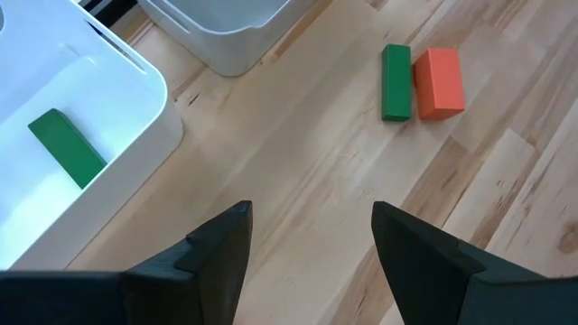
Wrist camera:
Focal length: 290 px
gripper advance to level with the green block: 12.9 centimeters.
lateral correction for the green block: Left.
